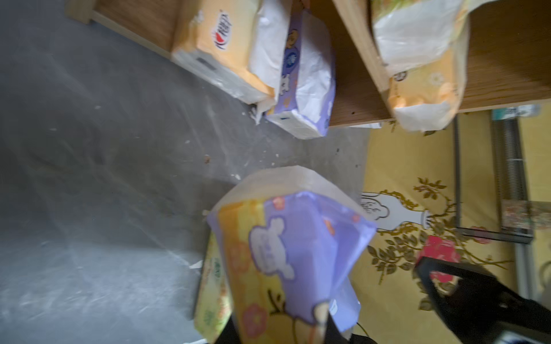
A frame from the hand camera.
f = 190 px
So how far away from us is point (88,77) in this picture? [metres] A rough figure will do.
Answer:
0.15 metres
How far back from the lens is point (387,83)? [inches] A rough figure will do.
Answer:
8 inches
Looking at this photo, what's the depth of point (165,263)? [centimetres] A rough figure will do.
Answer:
19 centimetres
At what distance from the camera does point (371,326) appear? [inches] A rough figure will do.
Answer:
25 inches
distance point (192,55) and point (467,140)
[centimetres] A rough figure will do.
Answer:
88 centimetres
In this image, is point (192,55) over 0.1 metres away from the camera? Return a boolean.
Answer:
true
